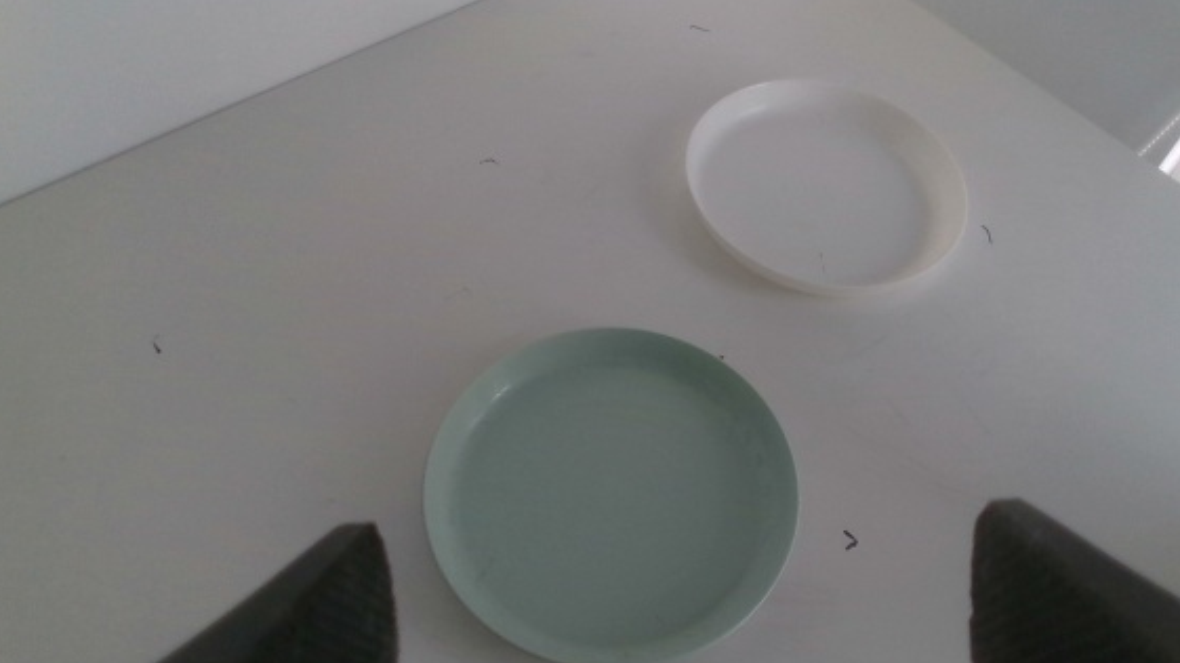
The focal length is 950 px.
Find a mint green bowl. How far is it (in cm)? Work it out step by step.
Position in the image: (613, 487)
Opposite edges: (425, 498), (796, 498)
Size in the image = 796 - 425 = 371 px
Physical size ≈ 19.4 cm
Distance = focal length * physical size / size in the image = 950 * 19.4 / 371 = 49.7 cm
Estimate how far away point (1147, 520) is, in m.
0.544
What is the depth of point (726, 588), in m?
0.485
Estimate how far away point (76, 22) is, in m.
0.519
